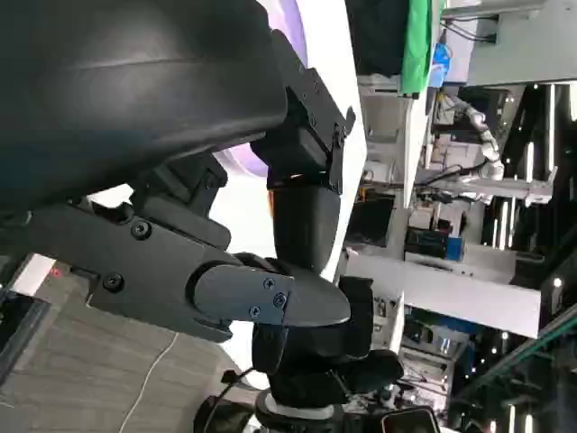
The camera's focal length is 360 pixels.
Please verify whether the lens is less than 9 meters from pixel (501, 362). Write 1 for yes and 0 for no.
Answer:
1
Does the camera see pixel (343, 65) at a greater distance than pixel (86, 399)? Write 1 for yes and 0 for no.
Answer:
0
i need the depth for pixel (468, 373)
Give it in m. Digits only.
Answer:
4.07
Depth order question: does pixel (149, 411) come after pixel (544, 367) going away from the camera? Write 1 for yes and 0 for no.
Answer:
0
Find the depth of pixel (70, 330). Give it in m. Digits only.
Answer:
0.90
